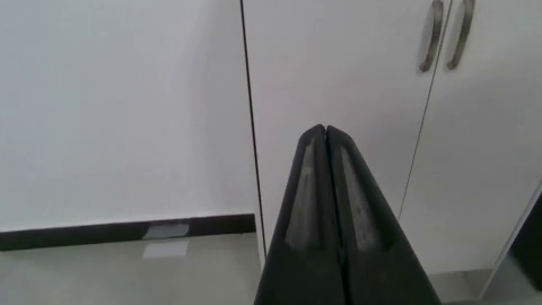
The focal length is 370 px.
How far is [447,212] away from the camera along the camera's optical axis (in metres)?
0.58

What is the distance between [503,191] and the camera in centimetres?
55.2

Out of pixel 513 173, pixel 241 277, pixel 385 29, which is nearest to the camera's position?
pixel 385 29

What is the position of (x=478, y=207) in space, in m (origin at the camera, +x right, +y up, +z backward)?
(0.335, -0.089, -0.573)

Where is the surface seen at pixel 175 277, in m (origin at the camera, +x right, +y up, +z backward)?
(-0.194, -0.255, -0.768)

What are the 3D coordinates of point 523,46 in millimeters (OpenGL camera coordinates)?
(281, 118, -390)

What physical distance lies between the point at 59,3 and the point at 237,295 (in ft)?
1.89

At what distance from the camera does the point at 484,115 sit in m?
0.45

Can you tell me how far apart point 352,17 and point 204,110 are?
36.2 cm

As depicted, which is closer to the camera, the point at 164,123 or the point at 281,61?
the point at 281,61

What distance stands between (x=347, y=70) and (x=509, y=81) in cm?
21.0

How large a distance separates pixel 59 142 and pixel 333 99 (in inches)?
20.40

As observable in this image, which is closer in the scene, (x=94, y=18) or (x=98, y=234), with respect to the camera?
(x=94, y=18)

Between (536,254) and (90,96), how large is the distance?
0.94 meters

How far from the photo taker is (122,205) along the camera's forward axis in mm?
786

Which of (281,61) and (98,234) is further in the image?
(98,234)

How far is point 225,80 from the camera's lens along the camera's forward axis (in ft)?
2.00

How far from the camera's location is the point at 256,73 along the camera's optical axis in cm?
37.0

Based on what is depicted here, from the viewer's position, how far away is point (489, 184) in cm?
53.7

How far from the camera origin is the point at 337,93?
1.283ft

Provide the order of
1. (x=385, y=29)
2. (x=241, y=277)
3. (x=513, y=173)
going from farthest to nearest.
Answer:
(x=241, y=277)
(x=513, y=173)
(x=385, y=29)

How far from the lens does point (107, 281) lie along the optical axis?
0.77 m

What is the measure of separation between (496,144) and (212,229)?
1.936 feet
